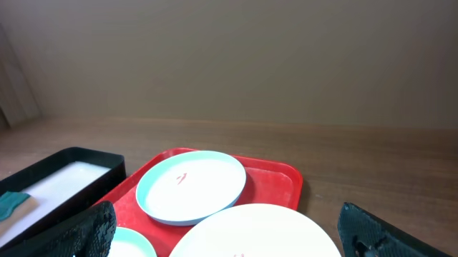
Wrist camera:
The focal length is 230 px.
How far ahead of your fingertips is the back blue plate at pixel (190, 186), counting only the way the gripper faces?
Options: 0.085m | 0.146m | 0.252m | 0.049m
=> 0.252m
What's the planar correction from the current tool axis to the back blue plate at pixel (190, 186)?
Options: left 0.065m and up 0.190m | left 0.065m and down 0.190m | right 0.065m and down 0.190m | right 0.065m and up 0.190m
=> left 0.065m and down 0.190m
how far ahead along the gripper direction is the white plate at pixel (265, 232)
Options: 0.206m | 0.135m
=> 0.135m
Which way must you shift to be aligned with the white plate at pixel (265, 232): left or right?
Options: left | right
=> right
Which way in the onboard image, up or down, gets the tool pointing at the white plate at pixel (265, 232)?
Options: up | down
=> down
